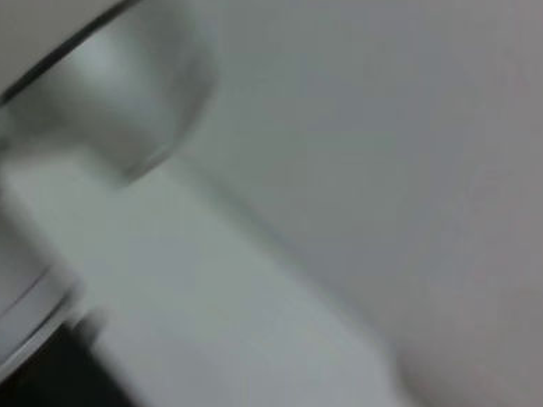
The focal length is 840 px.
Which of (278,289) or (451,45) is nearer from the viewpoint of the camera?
(451,45)

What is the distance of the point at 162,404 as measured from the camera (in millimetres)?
569

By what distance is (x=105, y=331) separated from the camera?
628 mm

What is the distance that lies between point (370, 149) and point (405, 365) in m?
0.158

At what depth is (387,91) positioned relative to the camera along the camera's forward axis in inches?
21.22

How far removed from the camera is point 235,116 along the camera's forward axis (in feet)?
2.239

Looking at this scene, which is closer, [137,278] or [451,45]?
[451,45]

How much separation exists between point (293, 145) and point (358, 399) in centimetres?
18.7

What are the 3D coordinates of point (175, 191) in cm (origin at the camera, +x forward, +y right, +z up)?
(80.4, -9.2, 1.1)

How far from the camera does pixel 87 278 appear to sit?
68.3 centimetres

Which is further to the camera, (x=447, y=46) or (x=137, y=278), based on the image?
(x=137, y=278)

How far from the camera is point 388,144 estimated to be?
553 mm

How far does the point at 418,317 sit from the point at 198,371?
156mm

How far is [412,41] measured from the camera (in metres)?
0.510

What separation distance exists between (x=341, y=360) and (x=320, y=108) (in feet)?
0.598

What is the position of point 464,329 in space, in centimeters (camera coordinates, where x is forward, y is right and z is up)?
(55.2, 12.2, -8.0)

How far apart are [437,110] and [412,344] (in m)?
0.175

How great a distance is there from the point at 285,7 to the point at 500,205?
0.682ft

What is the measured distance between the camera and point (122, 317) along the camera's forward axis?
644mm

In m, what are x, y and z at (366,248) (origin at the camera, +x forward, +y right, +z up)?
(0.603, 0.067, -0.032)

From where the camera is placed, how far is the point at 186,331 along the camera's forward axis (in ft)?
2.081
